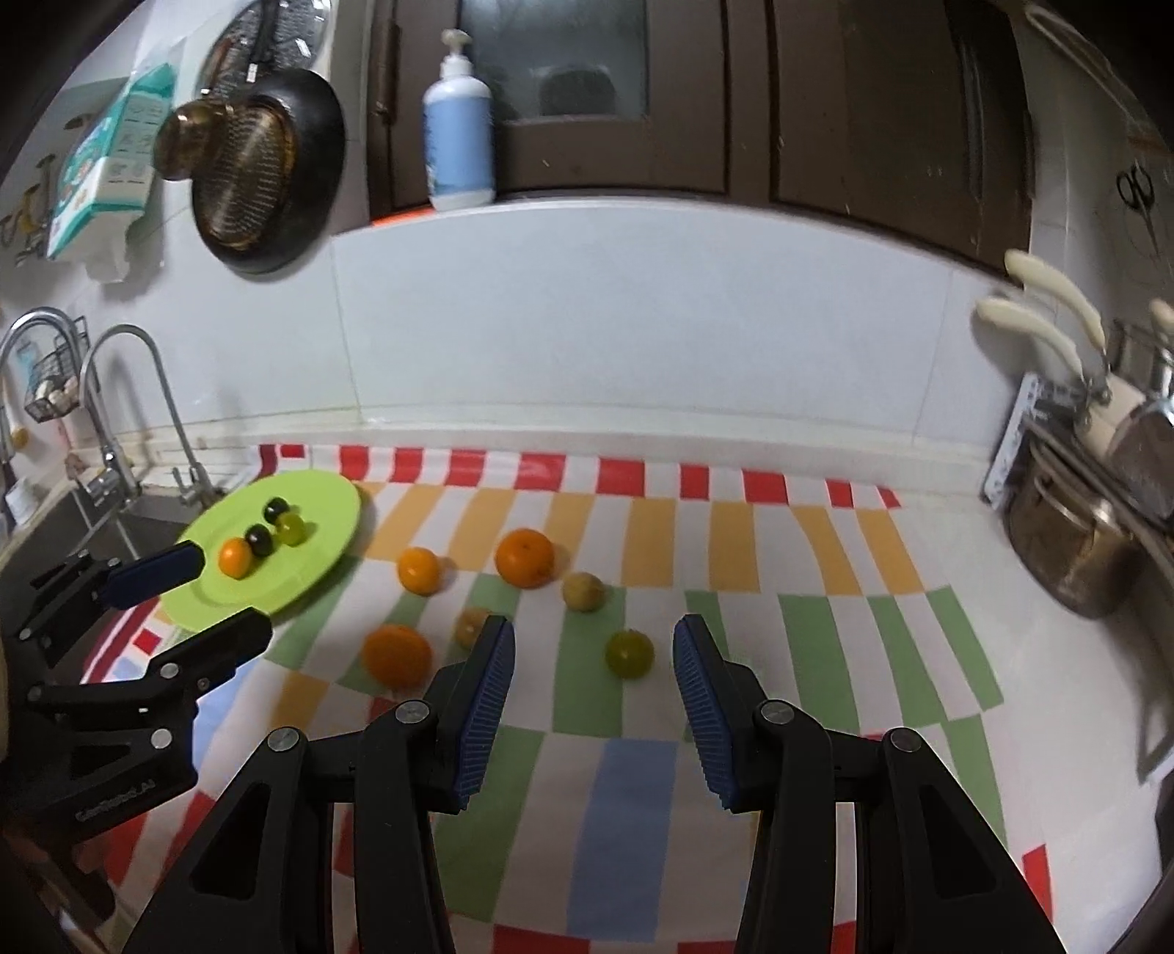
Please tell me whether the striped cloth or the green fruit is farther from the camera.
The striped cloth.

how far apart the counter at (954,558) and the green fruit at (629,655)
Around 321 mm.

How wide does the hand have to open to take the green fruit?
Around 28 mm.

